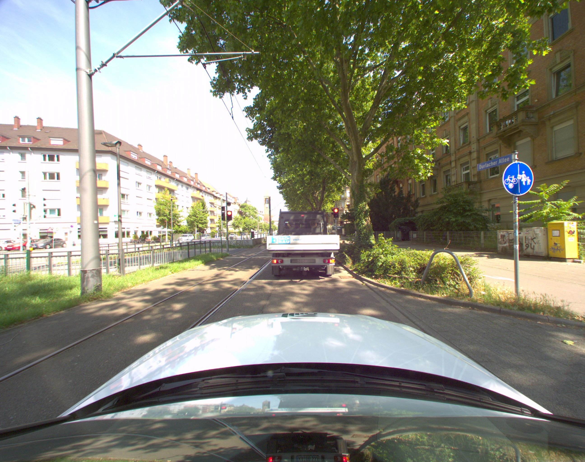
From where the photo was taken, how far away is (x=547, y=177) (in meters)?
13.3

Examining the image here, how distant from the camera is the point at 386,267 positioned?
631 centimetres

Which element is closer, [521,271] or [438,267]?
[438,267]

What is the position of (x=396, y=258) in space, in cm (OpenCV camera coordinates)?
(277, 79, 605)

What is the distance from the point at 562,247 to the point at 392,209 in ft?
57.4

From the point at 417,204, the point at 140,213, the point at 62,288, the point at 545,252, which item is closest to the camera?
the point at 62,288

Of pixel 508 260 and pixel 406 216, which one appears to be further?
pixel 406 216

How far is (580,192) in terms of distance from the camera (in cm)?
1190

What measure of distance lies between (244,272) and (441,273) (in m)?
6.16

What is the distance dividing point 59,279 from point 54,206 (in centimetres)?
4207

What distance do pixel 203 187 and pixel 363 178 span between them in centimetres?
7224

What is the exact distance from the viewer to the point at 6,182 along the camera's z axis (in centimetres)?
3356

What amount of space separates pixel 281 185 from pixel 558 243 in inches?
1022

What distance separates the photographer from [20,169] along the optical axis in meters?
33.9

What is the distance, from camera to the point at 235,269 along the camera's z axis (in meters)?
8.87

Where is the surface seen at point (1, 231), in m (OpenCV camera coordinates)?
(-45.14, 0.30, 33.52)

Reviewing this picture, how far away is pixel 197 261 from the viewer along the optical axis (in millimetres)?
10165

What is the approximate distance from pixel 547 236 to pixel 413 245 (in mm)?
8643

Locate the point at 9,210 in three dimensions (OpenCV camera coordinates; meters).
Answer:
(-44.14, -2.92, 33.68)

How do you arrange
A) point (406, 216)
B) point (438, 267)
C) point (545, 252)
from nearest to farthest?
point (438, 267) → point (545, 252) → point (406, 216)

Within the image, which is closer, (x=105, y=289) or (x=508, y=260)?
(x=105, y=289)

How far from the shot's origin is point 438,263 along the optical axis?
205 inches

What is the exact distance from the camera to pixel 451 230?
15055mm
